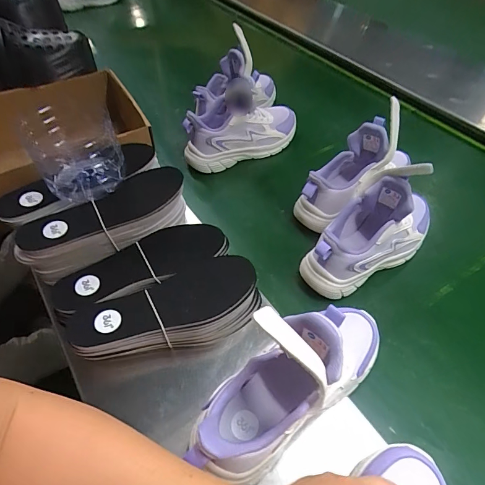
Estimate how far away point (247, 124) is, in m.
0.592
